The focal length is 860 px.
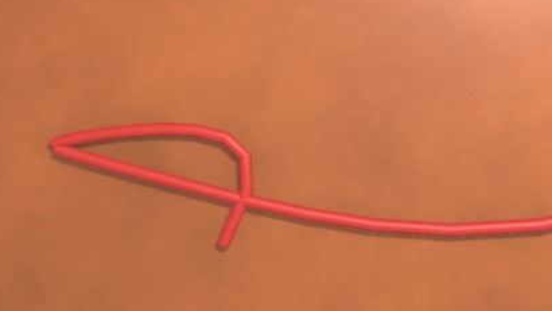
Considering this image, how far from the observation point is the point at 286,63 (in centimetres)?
41.4

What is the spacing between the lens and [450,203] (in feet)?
1.351

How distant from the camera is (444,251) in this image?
41.5 cm

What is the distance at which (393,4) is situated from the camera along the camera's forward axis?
0.405 m

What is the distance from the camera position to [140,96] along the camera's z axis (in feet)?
1.391

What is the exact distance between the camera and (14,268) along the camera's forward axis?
0.441 meters
